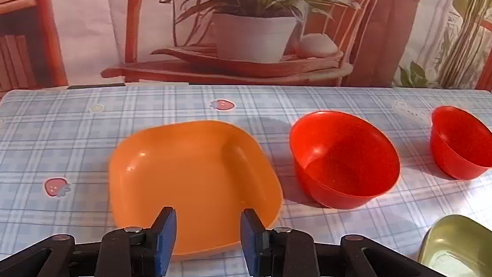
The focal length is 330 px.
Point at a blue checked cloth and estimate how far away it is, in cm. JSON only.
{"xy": [62, 136], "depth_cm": 36.9}
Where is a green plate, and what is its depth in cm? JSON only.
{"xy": [457, 247], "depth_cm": 24.9}
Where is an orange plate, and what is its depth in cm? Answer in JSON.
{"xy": [206, 170], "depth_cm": 33.6}
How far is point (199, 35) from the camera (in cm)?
51.7
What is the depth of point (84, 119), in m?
0.395
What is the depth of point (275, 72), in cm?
56.9
